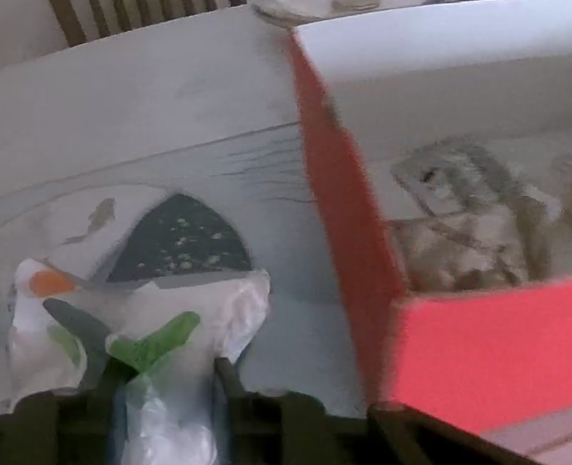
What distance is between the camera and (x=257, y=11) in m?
0.493

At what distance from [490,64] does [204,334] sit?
0.965 feet

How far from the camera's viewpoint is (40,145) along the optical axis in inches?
17.78

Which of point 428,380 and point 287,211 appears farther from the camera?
point 287,211

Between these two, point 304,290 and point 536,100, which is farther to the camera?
point 536,100

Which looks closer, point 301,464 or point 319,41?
point 301,464

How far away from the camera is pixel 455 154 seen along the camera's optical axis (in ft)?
1.097

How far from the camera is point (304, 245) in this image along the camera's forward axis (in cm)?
32.2

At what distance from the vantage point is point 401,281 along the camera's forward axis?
0.153 m

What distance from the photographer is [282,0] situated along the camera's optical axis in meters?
0.505

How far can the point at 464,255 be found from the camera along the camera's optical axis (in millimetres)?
249

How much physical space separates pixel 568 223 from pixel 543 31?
0.127 meters

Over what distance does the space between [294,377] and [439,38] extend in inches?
8.65

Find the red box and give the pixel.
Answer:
[505,329]

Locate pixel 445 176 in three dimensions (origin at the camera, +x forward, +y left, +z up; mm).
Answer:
(326, -102, 35)

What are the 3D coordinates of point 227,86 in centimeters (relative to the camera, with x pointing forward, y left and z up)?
(47.6, 5.1, 13.4)

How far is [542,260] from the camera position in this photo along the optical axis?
0.255 meters

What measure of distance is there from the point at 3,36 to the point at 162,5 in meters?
0.420
